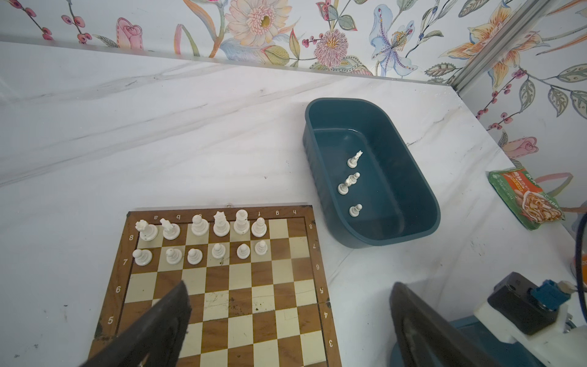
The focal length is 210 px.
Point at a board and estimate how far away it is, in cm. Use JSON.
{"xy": [222, 279], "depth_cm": 23.8}
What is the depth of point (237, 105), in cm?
40.3
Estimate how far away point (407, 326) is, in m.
0.082
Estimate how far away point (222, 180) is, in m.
0.317
